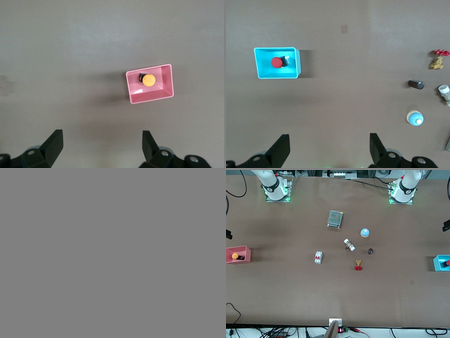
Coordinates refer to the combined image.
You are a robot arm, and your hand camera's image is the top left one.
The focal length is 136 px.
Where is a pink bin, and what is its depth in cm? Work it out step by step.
Location: (150, 99)
Edges: (128, 87), (172, 80)
Apparent size = sqrt((172 - 128)**2 + (87 - 80)**2) = 45 px
Actual size ~ 15.4 cm
Distance from the camera = focal length * actual size / apparent size = 136 * 15.4 / 45 = 46.5 cm
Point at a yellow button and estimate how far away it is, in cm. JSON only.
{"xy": [149, 80], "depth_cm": 41.5}
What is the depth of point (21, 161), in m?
0.10
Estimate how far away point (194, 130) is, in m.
0.55
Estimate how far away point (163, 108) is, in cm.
52.4
